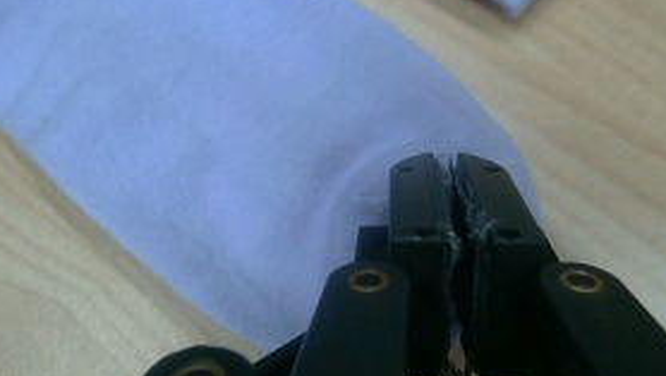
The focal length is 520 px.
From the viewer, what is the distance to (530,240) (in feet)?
0.230

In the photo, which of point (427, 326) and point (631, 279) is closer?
point (427, 326)

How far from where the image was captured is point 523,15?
0.443 feet

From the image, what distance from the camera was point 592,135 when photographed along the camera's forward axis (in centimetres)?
12.1

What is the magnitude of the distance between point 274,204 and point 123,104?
0.044m

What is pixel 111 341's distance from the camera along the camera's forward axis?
11.5 cm

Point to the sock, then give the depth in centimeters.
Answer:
(183, 92), 11.5 centimeters

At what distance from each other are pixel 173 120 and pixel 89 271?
1.55 inches

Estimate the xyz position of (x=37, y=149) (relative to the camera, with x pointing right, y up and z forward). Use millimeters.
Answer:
(-69, 9, 131)

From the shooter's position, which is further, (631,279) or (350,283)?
(631,279)

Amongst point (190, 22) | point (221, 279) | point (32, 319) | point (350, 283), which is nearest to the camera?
point (350, 283)

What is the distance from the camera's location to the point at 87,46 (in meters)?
0.137

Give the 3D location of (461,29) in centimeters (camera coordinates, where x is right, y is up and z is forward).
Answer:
(3.4, 4.2, 13.5)

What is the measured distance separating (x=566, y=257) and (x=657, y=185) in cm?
3.0

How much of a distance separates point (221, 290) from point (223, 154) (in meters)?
0.026

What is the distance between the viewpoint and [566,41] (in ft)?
0.431

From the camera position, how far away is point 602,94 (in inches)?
4.93

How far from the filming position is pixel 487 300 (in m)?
0.073
